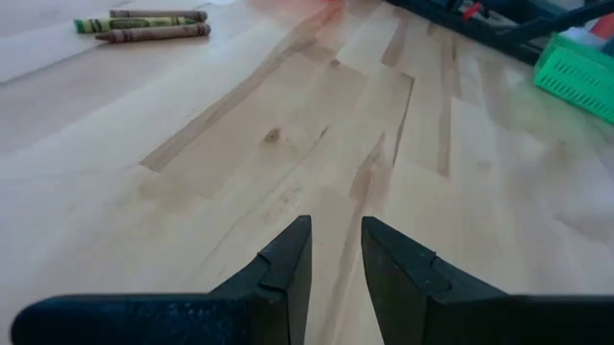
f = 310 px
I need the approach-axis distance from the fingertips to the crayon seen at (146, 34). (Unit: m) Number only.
0.165

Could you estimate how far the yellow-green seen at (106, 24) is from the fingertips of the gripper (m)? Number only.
0.240

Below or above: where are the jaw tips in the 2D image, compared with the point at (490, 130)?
below

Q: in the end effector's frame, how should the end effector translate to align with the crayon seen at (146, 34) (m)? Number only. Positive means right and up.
[-0.137, +0.077]

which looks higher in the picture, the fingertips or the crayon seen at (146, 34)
the crayon seen at (146, 34)

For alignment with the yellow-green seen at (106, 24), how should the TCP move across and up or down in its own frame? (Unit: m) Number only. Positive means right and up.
[-0.162, +0.083]

